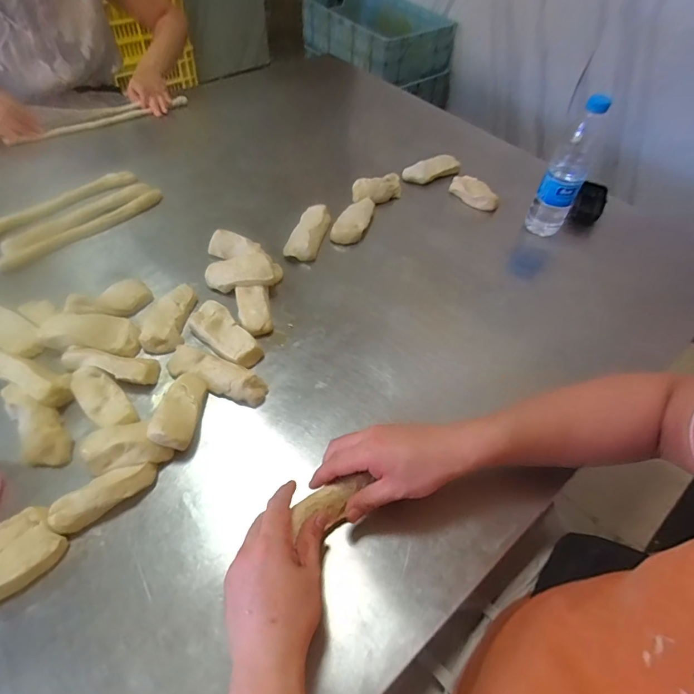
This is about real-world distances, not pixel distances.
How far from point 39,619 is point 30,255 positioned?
0.529m

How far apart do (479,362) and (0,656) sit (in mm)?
612

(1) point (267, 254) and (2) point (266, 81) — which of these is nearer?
(1) point (267, 254)

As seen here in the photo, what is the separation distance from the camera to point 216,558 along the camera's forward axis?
45.4cm

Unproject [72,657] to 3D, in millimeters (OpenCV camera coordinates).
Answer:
(-252, 285, 401)

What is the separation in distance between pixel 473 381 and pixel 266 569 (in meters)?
0.366

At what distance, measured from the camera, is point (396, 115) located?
39.94 inches

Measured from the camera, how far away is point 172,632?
1.363 ft

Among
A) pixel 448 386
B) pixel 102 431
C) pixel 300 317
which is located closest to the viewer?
pixel 102 431

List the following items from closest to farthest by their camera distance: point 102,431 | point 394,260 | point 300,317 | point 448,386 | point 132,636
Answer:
point 132,636 → point 102,431 → point 448,386 → point 300,317 → point 394,260

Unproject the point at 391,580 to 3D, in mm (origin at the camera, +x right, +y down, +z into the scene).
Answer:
(46, 239, 446)

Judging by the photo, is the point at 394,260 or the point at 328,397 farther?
the point at 394,260

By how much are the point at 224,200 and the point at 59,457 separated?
1.678ft

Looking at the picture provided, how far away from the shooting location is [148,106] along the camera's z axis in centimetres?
98.0

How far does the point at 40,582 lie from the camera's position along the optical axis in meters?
0.431

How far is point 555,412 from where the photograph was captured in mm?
434

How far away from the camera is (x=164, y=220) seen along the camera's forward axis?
77.4cm

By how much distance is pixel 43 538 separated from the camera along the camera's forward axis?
0.438 metres

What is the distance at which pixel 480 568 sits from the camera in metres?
0.452

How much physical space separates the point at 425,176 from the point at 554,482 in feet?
2.015

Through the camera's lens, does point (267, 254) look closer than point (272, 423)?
No

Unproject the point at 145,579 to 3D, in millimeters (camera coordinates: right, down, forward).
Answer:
(-202, 233, 437)

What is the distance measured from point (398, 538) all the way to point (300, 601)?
0.469 ft
